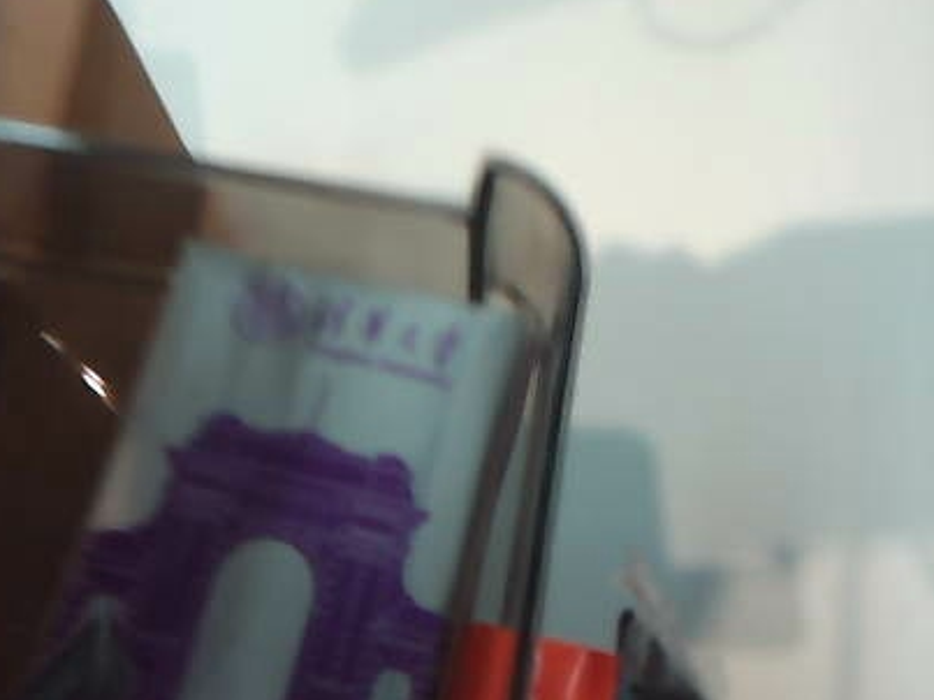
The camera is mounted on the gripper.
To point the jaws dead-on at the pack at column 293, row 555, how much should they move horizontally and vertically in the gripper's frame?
left 0.5 inches; down 0.8 inches
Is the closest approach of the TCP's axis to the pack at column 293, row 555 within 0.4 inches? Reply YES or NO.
NO
